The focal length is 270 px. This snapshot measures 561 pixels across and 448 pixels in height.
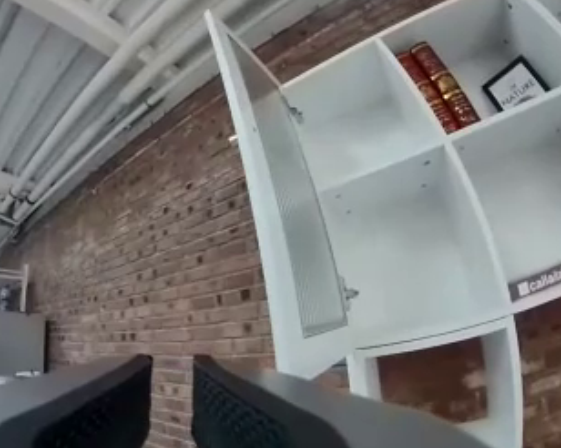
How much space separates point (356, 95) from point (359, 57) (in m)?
0.10

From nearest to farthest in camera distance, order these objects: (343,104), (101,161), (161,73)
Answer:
(343,104)
(161,73)
(101,161)

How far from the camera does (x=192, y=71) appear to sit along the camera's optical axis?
48.39 inches

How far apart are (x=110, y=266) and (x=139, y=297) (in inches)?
13.45

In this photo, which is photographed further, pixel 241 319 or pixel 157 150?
pixel 157 150

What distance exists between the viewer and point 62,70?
122.1 centimetres

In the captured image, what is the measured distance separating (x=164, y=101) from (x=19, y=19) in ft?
3.26

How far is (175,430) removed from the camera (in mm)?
930

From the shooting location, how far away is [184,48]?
1.08 metres

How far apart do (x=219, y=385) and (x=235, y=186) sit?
1052 mm

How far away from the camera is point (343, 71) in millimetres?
696

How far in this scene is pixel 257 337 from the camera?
0.92 metres

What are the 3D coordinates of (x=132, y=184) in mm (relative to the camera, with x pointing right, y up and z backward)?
(-846, 238, -1428)

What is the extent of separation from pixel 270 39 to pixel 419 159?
1048 mm

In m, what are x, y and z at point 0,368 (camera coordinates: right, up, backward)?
(-1.755, -1.032, -1.062)

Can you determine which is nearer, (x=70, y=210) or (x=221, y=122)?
(x=221, y=122)

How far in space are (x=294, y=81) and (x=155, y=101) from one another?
0.96 meters

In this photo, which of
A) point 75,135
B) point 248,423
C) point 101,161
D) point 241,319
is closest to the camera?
point 248,423

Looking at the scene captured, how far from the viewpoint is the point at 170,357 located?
40.67 inches

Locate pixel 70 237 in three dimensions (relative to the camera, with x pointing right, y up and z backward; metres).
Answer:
(-1.556, -0.108, -1.654)

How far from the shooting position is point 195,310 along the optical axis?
104.5 cm

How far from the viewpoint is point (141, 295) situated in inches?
46.71

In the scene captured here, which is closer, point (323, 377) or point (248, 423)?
point (248, 423)
